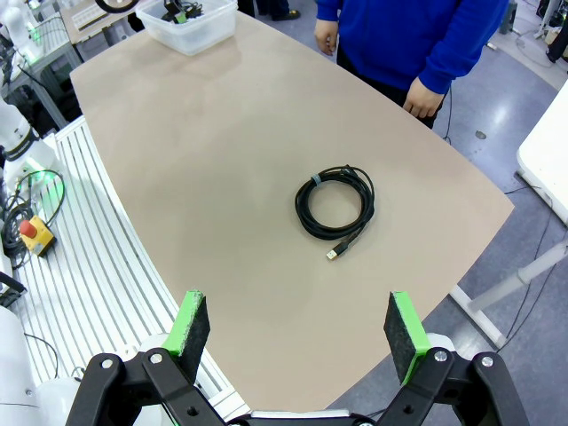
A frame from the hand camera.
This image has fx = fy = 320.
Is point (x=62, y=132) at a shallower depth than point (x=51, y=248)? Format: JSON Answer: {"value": false}
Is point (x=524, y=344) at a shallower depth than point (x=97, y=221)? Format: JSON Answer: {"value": false}
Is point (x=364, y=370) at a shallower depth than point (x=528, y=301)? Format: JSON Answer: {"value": true}
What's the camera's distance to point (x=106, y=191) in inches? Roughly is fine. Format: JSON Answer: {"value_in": 30}
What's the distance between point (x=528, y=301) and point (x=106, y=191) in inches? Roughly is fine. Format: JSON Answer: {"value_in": 72}
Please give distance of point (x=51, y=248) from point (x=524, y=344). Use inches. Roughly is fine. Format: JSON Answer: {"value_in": 75}
